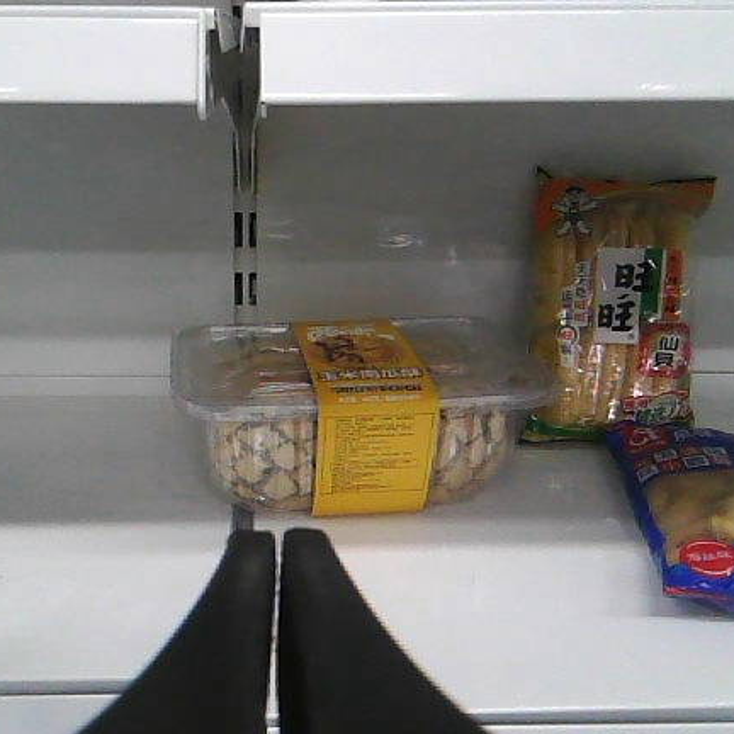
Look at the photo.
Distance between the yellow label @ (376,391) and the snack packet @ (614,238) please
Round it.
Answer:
About 25 centimeters apart.
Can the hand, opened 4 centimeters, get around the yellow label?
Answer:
No
